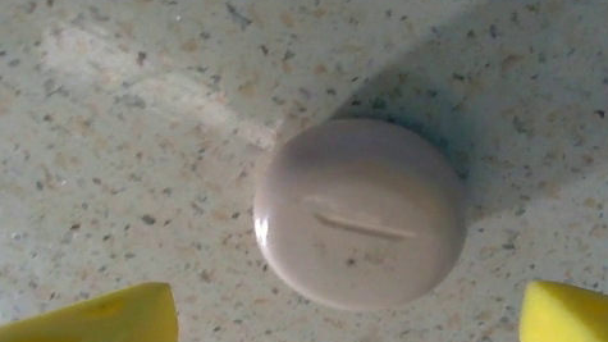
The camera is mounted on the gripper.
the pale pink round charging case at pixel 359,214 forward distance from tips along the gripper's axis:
1.8 centimeters
